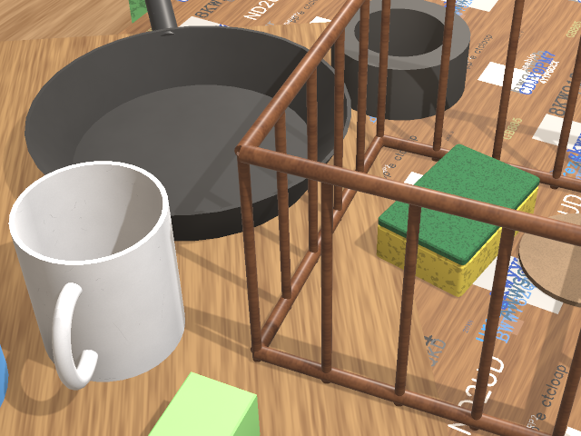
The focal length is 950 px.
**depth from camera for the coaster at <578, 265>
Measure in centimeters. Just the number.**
63.0

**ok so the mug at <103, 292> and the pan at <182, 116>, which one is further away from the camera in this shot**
pan

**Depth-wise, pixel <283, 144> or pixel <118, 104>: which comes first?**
pixel <283, 144>

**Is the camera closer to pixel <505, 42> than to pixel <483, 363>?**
no

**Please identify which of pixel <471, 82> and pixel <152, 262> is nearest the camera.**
pixel <152, 262>

